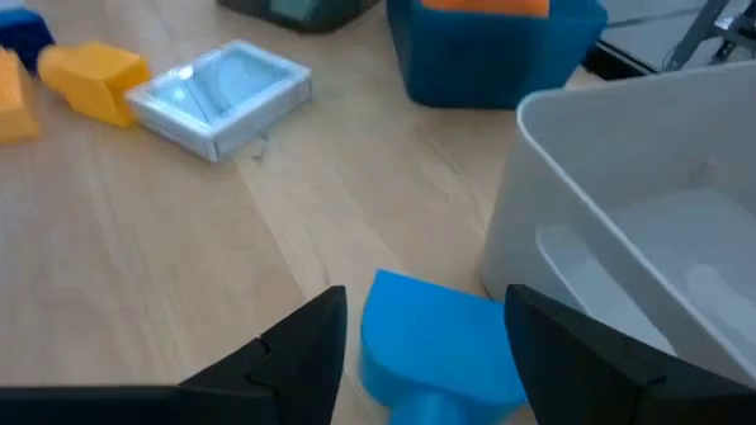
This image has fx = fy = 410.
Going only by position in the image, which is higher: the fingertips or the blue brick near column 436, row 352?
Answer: the fingertips
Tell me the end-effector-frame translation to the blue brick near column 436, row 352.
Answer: right: 6 mm, down: 28 mm and forward: 16 mm
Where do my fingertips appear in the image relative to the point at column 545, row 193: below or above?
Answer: below
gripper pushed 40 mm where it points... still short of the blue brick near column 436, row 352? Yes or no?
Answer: no
